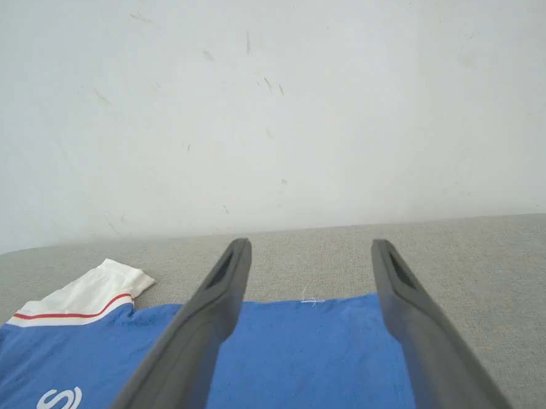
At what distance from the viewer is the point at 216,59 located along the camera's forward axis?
459 mm

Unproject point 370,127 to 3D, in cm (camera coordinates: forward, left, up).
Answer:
(46.0, -15.1, 12.1)

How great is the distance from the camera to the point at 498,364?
0.701ft

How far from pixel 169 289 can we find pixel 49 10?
44.6 centimetres

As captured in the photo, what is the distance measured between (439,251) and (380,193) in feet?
0.62

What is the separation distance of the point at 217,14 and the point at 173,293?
37.3 centimetres

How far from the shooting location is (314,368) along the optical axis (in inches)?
9.91

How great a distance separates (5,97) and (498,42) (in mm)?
789

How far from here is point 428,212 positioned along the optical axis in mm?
514

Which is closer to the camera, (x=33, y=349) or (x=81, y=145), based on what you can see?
(x=33, y=349)

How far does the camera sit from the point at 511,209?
0.47 m

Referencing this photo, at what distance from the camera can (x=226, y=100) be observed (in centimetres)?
49.1

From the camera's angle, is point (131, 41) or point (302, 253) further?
point (131, 41)

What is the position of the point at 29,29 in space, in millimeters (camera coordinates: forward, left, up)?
(495, 369, 267)

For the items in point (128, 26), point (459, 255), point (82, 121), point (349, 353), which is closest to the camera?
point (349, 353)

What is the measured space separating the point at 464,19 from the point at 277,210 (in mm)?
411

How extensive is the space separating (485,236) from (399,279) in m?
0.36

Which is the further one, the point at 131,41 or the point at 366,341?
the point at 131,41

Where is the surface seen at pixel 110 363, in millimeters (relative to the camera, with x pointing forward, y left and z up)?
(309, 156, -154)

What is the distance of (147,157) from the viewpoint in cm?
58.2

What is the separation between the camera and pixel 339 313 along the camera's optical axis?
0.964 ft

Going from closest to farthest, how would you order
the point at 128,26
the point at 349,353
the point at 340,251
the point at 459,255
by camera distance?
the point at 349,353, the point at 459,255, the point at 340,251, the point at 128,26

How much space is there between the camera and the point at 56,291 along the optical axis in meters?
0.44
